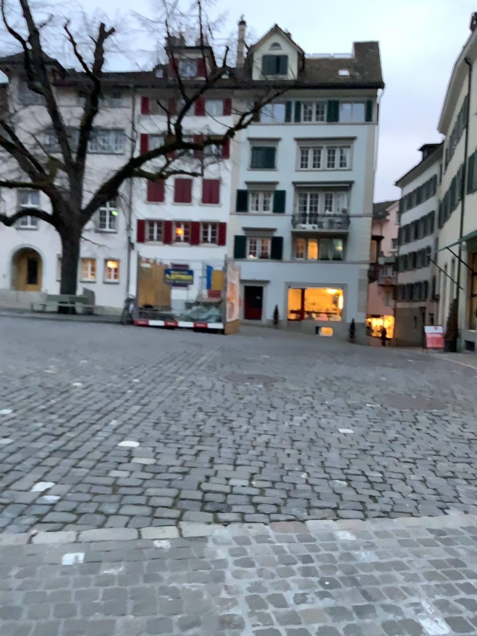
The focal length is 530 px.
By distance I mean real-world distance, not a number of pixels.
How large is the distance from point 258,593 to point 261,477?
1488 mm

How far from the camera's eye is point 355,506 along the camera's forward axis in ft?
10.7

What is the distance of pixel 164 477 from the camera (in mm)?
3611

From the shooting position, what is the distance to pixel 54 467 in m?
3.68

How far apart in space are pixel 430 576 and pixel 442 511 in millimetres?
872

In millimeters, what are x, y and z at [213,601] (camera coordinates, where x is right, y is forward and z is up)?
(-97, 2164, -1182)

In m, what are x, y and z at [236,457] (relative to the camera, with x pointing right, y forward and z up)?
(-0.01, 4.13, -1.14)

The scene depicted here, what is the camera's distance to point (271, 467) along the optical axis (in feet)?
12.9

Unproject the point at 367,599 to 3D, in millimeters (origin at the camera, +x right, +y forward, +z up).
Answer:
(547, 2232, -1208)

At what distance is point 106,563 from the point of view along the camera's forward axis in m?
2.40

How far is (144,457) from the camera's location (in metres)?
3.99

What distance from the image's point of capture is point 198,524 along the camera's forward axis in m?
2.89

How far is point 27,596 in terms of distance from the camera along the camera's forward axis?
6.93ft

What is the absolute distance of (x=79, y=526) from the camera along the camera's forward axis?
278 cm
